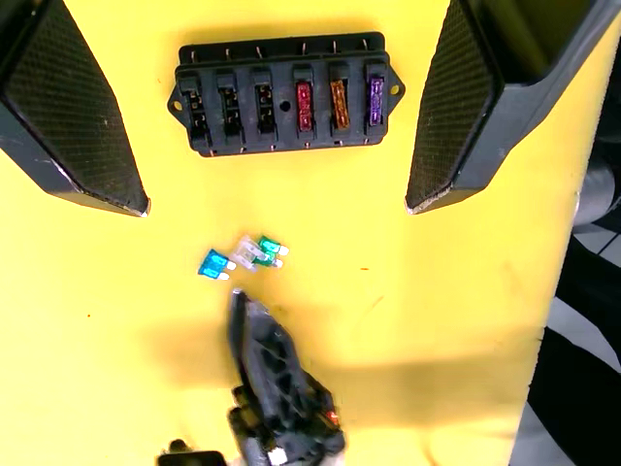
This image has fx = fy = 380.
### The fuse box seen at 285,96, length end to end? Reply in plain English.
Roughly 11.2cm at its longest.

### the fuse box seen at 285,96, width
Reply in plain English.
I'd put it at 4.9cm.

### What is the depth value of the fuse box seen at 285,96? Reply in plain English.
Approximately 16.2cm.

